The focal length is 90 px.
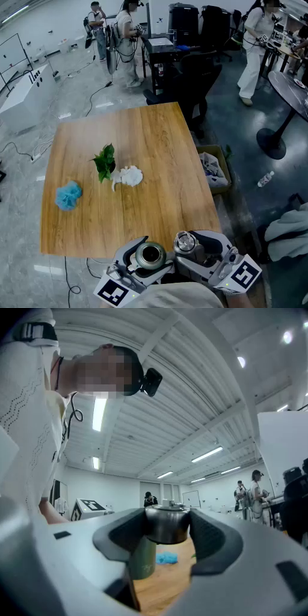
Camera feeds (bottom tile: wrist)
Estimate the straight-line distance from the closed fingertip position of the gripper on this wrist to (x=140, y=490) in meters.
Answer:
4.496

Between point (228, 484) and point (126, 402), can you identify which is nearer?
point (126, 402)

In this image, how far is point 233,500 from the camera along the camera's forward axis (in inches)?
116.52

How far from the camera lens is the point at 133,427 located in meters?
1.962

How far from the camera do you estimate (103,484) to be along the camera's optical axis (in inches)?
148.73

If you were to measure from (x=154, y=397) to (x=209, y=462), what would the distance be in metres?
2.997

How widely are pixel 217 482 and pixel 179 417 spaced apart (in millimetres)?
3962

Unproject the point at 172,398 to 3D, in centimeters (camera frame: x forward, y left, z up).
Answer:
(135.2, -28.6, 109.8)

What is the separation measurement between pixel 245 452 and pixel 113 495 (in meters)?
5.840

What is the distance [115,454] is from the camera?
9.748 ft

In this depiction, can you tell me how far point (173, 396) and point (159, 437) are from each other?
3.572ft

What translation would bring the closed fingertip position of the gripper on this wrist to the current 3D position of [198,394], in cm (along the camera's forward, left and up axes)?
(111.1, -72.1, 122.7)

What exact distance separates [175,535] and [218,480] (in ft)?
16.487

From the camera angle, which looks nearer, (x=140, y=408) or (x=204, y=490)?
(x=140, y=408)

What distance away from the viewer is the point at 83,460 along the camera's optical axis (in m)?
3.188

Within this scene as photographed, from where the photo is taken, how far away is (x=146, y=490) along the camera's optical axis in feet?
14.679

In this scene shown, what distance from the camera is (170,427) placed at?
1.946 m

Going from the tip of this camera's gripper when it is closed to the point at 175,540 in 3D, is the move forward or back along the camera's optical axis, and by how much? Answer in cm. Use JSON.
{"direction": "back", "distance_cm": 4.2}

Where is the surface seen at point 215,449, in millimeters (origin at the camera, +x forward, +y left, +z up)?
(2131, -1661, 343)

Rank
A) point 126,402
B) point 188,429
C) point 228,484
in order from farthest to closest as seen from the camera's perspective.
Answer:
point 228,484, point 188,429, point 126,402

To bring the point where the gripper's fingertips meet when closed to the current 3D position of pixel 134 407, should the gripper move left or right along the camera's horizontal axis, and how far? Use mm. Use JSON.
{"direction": "left", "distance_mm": 381}

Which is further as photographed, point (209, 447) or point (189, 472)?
point (189, 472)

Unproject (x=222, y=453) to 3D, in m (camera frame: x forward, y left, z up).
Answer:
(2.719, -2.454, 0.320)

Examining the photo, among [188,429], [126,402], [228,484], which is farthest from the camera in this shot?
[228,484]

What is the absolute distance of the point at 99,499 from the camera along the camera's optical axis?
347.5 cm

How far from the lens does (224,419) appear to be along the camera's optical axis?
1419 mm

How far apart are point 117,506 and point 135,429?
10.988 feet
